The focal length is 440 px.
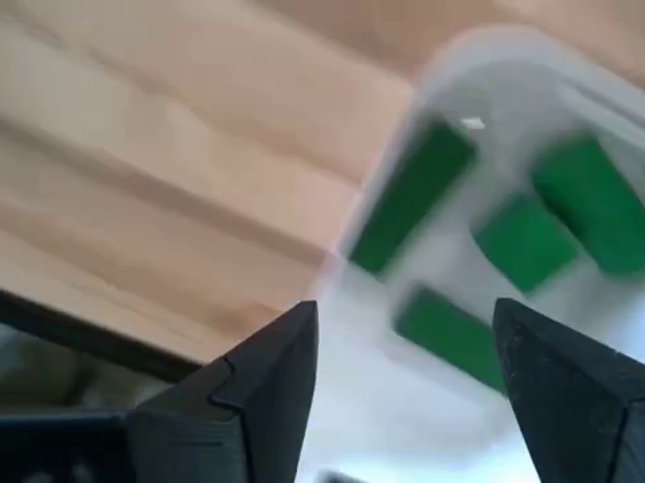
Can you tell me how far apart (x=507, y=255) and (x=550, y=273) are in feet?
0.065

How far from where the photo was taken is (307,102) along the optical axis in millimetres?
197

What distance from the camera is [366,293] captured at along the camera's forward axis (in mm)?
227

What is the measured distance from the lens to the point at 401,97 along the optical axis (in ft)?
0.626

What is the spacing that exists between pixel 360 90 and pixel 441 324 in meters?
0.124

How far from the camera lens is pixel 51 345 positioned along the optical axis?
27.1 centimetres

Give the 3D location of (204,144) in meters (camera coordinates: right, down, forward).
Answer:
(-0.054, -0.045, 0.210)

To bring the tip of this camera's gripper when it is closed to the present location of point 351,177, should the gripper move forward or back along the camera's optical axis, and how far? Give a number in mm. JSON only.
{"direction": "forward", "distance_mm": 100}

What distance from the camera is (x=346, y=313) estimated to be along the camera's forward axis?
233 millimetres

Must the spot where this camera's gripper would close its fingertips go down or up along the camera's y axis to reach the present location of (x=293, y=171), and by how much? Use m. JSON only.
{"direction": "up", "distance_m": 0.052}

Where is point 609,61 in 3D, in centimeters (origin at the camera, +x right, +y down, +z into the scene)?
(12.3, -7.8, 17.4)

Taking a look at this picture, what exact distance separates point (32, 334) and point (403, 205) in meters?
0.221

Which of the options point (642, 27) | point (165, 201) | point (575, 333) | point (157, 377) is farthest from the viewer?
point (157, 377)

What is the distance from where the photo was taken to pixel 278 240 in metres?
0.223

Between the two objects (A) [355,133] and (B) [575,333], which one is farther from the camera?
(A) [355,133]

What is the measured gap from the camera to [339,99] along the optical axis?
195mm

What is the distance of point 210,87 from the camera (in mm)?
200

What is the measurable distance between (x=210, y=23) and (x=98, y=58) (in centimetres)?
5.3

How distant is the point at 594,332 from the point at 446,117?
0.125m

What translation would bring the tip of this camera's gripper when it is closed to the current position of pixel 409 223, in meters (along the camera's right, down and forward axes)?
(0.017, -0.027, 0.084)

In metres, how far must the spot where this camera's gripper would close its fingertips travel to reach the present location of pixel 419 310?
0.121

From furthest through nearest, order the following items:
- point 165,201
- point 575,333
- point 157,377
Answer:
point 157,377 > point 165,201 > point 575,333

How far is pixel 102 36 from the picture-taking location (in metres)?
0.197

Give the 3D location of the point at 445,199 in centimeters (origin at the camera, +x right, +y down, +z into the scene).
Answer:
(5.8, -2.0, 20.2)

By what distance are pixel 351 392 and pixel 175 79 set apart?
186 mm

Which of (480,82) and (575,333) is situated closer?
(575,333)

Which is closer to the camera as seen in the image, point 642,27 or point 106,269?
point 642,27
